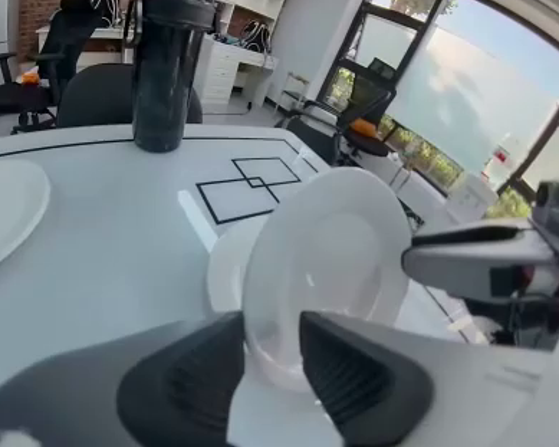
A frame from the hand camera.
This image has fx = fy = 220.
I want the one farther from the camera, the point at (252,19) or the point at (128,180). the point at (252,19)
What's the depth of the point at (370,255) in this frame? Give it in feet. 0.5 feet
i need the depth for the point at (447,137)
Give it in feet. 6.5 feet
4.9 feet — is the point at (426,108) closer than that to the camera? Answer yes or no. no
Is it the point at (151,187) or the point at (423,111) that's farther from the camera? the point at (423,111)
